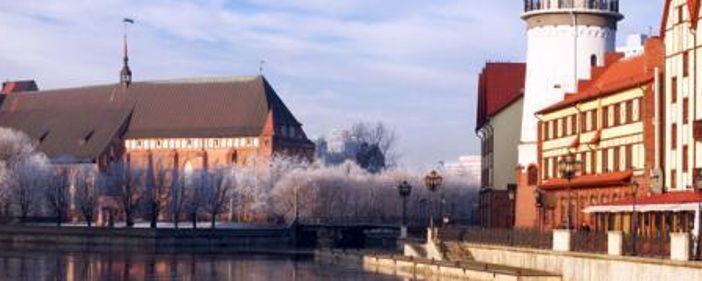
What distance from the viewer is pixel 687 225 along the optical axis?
193ft

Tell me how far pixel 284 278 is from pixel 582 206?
19.6 m

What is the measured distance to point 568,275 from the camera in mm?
56819

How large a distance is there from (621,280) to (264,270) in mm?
28326

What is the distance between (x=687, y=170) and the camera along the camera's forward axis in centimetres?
6324

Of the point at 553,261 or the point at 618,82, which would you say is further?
the point at 618,82

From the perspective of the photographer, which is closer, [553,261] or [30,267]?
[553,261]

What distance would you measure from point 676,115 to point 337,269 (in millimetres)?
21182

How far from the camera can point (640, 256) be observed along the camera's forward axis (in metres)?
50.6

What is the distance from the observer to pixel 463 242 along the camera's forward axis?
79008 millimetres

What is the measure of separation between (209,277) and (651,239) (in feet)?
79.2

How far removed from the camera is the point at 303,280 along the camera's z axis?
65141 millimetres

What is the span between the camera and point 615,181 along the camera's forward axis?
71710 mm

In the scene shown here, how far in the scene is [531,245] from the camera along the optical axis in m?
63.9

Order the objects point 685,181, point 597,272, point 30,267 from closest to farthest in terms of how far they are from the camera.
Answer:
point 597,272 → point 685,181 → point 30,267

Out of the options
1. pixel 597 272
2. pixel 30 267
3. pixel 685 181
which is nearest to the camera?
pixel 597 272

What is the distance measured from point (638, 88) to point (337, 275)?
1666 centimetres

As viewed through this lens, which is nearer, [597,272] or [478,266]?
[597,272]

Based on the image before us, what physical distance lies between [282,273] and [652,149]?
1866 cm

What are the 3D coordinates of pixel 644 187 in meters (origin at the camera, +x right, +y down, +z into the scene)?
(13.65, 2.19, 68.59)

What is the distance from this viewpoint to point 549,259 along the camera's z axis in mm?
59696

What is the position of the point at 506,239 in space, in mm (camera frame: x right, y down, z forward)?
(7269, 4603, 68723)

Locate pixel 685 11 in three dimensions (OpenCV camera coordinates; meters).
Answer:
(14.33, -5.50, 63.41)
